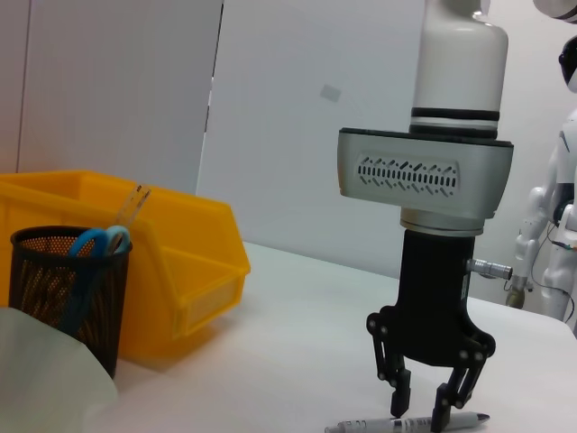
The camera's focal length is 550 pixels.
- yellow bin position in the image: (181, 261)
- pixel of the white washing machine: Not visible.
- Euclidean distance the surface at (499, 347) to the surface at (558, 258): 48.0 in.
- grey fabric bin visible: No.
